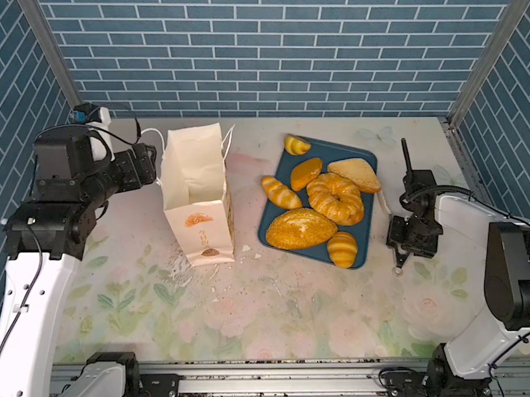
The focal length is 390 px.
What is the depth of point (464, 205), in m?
0.63
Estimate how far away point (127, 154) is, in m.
0.60
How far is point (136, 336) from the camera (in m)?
0.83
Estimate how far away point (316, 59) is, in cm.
111.1
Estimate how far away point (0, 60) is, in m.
0.88
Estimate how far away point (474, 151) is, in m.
1.19
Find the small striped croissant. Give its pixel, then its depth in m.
(343, 248), 0.910 m
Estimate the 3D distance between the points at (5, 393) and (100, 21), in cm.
88.8
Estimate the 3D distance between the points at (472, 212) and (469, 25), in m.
0.65
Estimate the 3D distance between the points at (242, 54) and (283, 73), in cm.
13.5
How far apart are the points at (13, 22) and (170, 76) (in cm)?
40.9
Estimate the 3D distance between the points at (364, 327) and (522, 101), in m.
0.68
